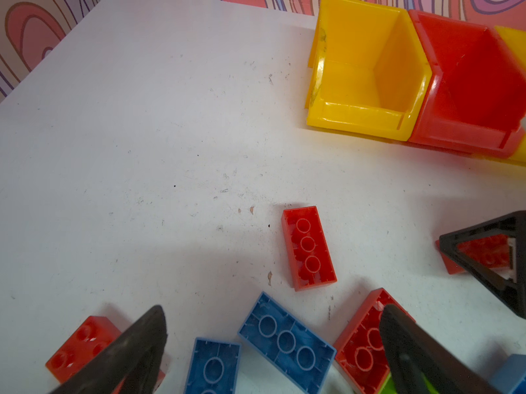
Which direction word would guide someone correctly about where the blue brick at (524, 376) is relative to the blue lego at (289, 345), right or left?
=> right
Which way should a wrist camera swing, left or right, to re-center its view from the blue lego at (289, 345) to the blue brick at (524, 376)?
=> right
